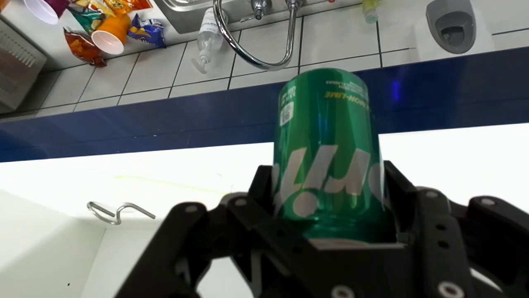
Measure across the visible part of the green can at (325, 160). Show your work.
Physical size: about 5.1 cm
Endpoints: (272, 171), (379, 150)
Size in the image = sqrt((379 - 272)^2 + (171 - 150)^2) = 109 px
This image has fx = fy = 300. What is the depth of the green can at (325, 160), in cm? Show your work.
Distance from the camera = focal length * physical size / size in the image = 300 * 5.1 / 109 = 14.0 cm
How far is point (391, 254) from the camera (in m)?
0.094
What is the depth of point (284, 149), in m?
0.143
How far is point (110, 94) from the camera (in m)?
1.070
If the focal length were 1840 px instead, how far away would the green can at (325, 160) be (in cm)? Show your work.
Distance from the camera = focal length * physical size / size in the image = 1840 * 5.1 / 109 = 86.1 cm
